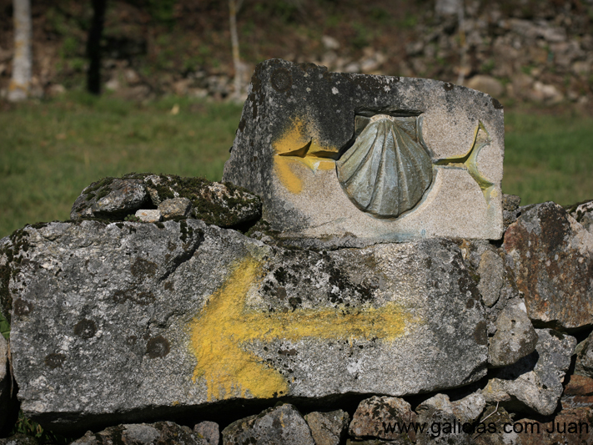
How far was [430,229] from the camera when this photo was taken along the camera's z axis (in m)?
2.98

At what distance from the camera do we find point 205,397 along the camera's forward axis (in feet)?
7.47

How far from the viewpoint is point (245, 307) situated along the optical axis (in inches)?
94.8

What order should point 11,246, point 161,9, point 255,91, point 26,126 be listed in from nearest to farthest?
point 11,246, point 255,91, point 26,126, point 161,9

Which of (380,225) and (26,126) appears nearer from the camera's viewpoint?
(380,225)

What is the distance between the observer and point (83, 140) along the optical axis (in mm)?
7208

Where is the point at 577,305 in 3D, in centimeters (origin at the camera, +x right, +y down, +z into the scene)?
(169, 50, 307)

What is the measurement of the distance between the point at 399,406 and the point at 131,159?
502 centimetres

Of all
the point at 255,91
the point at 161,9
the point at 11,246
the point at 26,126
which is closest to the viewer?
the point at 11,246

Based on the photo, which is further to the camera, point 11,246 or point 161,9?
point 161,9

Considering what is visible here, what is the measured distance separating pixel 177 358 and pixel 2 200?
365 cm

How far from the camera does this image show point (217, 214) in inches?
106

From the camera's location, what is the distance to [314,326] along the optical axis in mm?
2454

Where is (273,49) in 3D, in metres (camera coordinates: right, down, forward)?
(-0.49, -3.61, 10.79)

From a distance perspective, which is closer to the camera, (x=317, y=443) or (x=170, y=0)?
(x=317, y=443)

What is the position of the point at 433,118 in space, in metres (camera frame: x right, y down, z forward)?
(0.80, -0.60, 3.00)

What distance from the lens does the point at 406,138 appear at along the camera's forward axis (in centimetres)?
297

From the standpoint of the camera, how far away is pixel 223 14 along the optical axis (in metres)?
11.0

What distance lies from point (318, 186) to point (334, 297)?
62cm

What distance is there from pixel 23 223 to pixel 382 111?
3319mm

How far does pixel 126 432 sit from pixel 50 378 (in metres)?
0.40

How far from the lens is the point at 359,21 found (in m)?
11.5

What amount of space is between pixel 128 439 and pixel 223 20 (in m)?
10.2
